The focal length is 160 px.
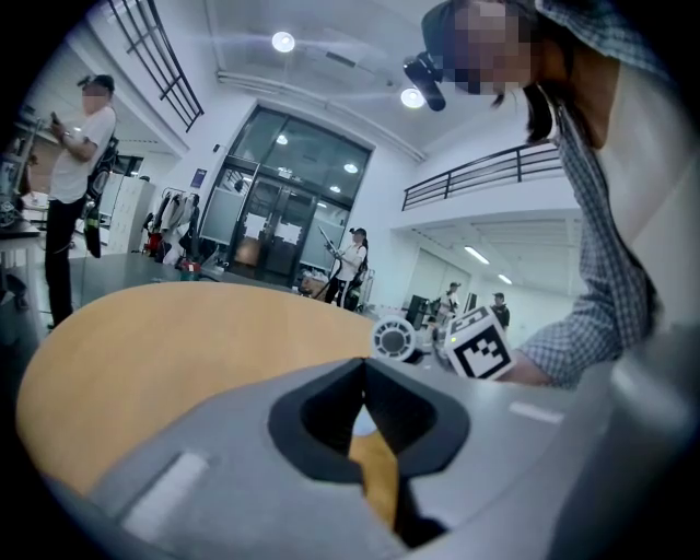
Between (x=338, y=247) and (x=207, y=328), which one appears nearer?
(x=207, y=328)

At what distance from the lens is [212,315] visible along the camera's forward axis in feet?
1.134

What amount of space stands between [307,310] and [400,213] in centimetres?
340.3

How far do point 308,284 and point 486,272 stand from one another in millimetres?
5337

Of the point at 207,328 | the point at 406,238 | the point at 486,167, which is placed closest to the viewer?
the point at 207,328

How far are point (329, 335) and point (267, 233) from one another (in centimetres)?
313.0

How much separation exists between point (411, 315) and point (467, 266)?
8.387 ft

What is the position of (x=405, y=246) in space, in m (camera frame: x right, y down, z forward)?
(1.220, -0.737, 3.738)

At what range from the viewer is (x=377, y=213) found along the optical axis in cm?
339.3

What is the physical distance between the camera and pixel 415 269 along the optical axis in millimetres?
3959

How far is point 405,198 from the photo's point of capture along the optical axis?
3.506 m

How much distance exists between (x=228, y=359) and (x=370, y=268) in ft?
10.958

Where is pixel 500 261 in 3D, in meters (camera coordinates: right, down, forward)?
(3.442, -0.375, 3.099)

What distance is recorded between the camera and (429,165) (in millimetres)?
2985

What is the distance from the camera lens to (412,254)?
3.845 m

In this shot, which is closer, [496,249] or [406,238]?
[496,249]

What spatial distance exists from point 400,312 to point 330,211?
2.858 m

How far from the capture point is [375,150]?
3107 millimetres

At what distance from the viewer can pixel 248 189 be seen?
8.717 ft

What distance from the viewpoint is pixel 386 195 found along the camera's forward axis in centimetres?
338.6

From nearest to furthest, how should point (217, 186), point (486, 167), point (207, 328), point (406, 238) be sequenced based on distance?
point (207, 328) < point (486, 167) < point (217, 186) < point (406, 238)

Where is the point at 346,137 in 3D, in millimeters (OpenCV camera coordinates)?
(-158, -3136, 3010)

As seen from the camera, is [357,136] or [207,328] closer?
[207,328]
